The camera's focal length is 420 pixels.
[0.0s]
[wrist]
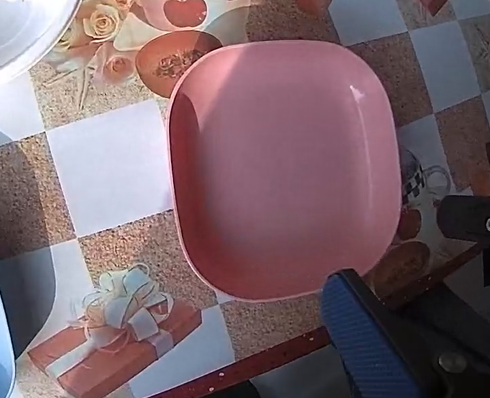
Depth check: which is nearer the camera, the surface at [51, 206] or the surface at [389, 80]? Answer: surface at [51, 206]
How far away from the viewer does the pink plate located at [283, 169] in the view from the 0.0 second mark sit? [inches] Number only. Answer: 13.2
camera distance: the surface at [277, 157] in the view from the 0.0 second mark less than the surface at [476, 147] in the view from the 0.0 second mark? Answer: yes
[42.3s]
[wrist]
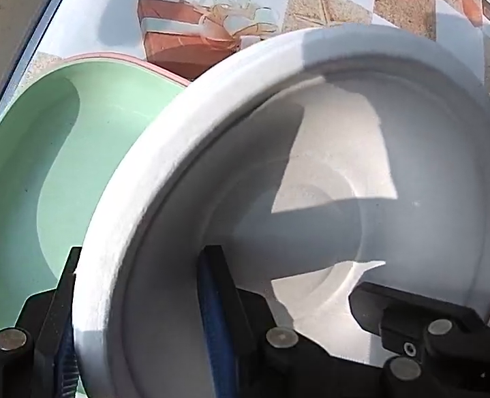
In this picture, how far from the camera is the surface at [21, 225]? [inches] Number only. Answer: 6.1
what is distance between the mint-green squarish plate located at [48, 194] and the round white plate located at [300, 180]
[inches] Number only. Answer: 4.1
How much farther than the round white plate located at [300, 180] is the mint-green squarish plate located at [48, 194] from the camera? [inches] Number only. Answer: 1.1
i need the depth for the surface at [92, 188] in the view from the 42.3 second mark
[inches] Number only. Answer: 6.7
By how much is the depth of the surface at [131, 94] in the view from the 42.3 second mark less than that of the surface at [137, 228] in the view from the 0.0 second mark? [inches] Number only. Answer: 5.2
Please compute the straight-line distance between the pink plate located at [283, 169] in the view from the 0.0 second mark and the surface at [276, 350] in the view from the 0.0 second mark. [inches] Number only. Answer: 5.9
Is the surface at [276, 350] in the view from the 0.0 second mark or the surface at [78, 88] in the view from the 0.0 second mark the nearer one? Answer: surface at [78, 88] in the view from the 0.0 second mark
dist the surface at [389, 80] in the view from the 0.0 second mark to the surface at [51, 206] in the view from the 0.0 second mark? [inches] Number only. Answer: 12.3
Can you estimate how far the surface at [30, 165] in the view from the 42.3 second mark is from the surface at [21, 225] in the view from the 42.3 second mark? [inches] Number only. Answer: 1.0
